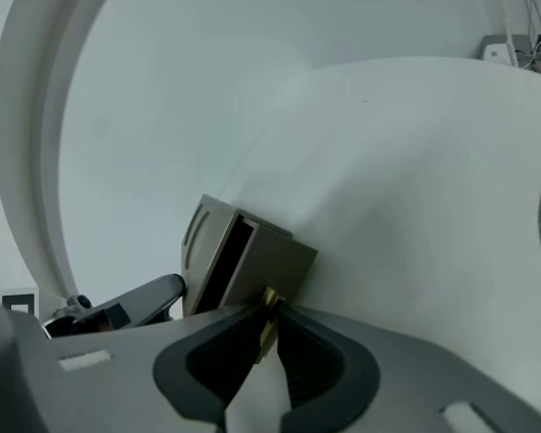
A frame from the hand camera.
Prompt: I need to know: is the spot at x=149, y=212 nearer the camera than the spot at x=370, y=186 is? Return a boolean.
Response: False

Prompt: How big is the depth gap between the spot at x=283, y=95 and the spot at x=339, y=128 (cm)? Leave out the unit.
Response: 19.1

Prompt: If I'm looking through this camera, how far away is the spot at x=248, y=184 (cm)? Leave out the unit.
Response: 33.7

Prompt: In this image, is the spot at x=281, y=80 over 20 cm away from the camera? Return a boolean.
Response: True

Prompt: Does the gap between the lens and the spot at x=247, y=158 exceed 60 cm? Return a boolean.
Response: False

